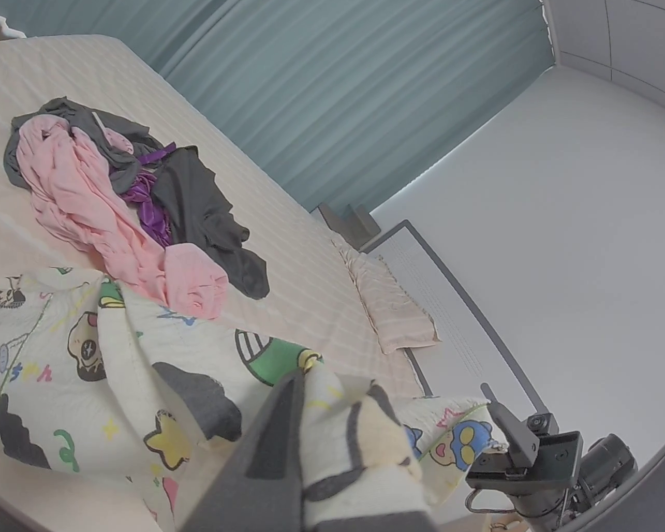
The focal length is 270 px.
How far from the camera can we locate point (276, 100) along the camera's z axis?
1.330 m

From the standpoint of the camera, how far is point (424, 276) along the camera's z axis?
161.9 cm

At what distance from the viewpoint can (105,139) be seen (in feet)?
1.098

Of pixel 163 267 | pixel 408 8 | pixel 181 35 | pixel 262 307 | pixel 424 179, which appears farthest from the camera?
pixel 424 179

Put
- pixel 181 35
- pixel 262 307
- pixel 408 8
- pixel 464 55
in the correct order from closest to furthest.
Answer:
pixel 262 307 → pixel 181 35 → pixel 408 8 → pixel 464 55

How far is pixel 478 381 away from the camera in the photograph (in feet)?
3.810

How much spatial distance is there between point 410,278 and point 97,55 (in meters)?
1.864

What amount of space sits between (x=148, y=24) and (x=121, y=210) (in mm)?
1340

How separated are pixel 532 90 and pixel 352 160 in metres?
1.738

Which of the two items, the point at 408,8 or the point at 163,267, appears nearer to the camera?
the point at 163,267

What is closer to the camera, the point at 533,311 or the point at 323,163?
the point at 533,311

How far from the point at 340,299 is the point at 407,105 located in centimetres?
138.2

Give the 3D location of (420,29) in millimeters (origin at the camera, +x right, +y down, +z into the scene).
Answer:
(577, -1410, 1222)

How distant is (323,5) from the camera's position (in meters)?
1.016

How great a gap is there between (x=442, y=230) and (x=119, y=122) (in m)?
1.742

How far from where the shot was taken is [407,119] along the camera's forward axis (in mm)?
1668

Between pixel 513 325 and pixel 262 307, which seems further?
pixel 513 325

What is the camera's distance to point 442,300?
1.476 meters

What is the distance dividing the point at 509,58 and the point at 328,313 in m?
2.270

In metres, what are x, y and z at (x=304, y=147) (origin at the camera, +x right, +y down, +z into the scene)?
(-0.175, -0.754, 1.598)

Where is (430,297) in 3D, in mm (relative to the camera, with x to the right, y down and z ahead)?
(567, 190, 1526)

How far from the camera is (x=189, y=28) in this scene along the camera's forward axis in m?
0.891

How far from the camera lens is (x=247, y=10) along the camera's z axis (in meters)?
0.926
